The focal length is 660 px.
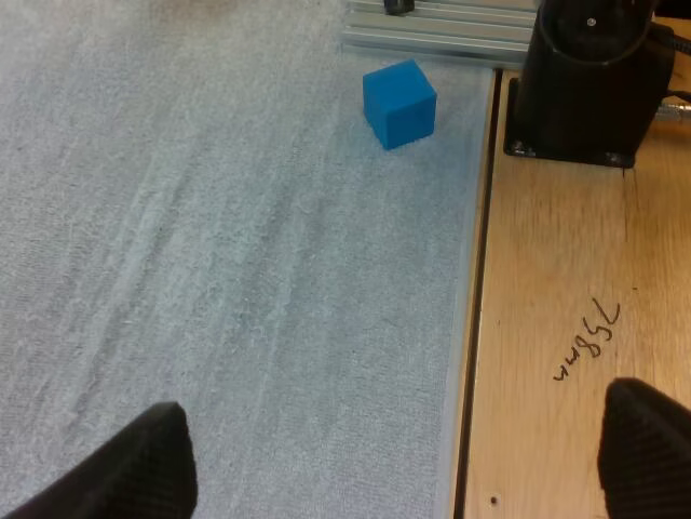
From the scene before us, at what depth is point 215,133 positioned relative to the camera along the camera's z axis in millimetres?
505

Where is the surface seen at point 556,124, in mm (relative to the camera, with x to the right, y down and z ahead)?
(136, -101, 456)

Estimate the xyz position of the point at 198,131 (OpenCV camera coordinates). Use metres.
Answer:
(-0.124, -0.107, 0.506)

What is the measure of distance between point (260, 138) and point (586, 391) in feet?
0.960

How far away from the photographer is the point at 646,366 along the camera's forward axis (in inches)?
15.75

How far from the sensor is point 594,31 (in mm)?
391

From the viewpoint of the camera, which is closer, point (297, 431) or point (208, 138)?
point (297, 431)

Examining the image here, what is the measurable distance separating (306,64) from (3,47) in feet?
0.836

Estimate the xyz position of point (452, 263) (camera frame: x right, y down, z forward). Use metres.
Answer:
(0.063, -0.005, 0.441)

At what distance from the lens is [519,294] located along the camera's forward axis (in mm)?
425

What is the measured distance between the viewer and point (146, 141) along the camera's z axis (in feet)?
1.649

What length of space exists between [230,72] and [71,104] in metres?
0.126

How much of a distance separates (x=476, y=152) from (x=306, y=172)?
12.7 centimetres

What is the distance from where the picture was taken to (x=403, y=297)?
1.403 feet

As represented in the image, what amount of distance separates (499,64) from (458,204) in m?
0.143

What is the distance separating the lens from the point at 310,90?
52.6cm

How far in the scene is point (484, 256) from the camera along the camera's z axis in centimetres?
44.4

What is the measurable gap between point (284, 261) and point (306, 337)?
0.060 metres

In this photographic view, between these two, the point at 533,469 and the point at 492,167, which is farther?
the point at 492,167

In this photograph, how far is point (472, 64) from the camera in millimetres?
535

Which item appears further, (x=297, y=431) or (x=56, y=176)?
(x=56, y=176)
